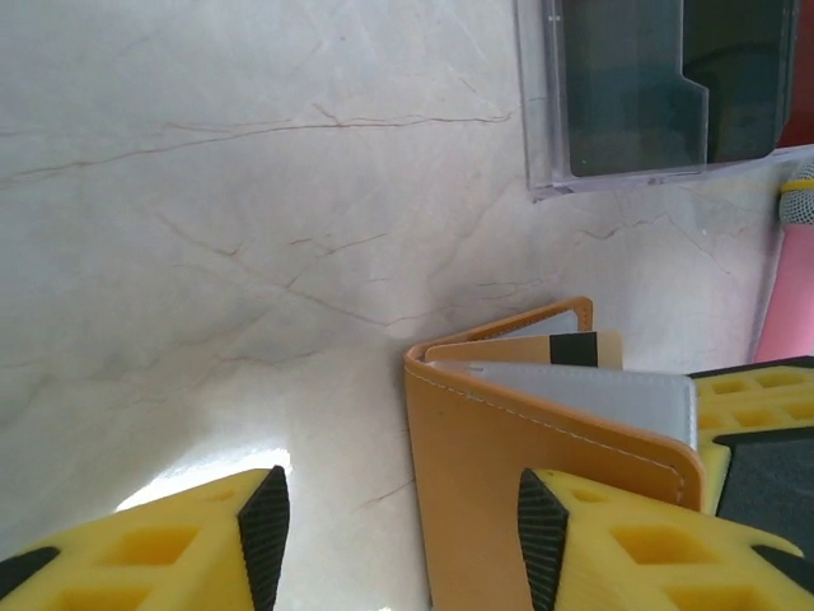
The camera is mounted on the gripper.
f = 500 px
Operator: Is the pink microphone beyond where the jaws end up after a 40cm advance along their pointing direction?
[A] No
[B] Yes
Robot: A
Operator: Should the end effector go left or right so it's aligned with the pink microphone?
[A] left
[B] right
Robot: B
